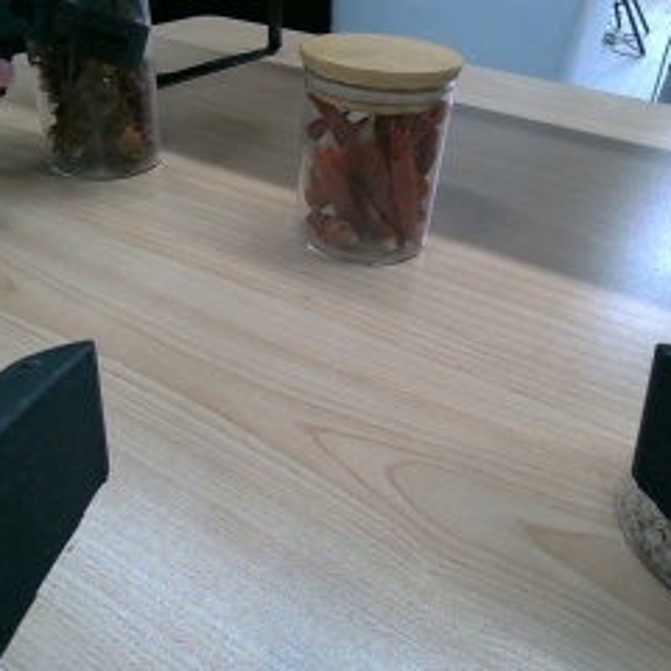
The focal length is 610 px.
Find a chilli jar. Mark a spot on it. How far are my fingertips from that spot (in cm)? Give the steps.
Where the fingertips would meet: at (363, 372), depth ≈ 11.2 cm
Chilli jar: at (376, 149), depth ≈ 20.2 cm
Ahead = object depth - fingertip depth = 20.2 - 11.2 = 9.0 cm
Right of the fingertips ≈ 1.1 cm
Down from the fingertips ≈ -6.9 cm
Distance = √(ahead² + right² + down²) = √(9.0² + 1.1² + (-6.9)²) = 11.4 cm
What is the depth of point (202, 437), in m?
0.148
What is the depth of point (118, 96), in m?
0.258
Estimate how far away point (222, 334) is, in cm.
18.4
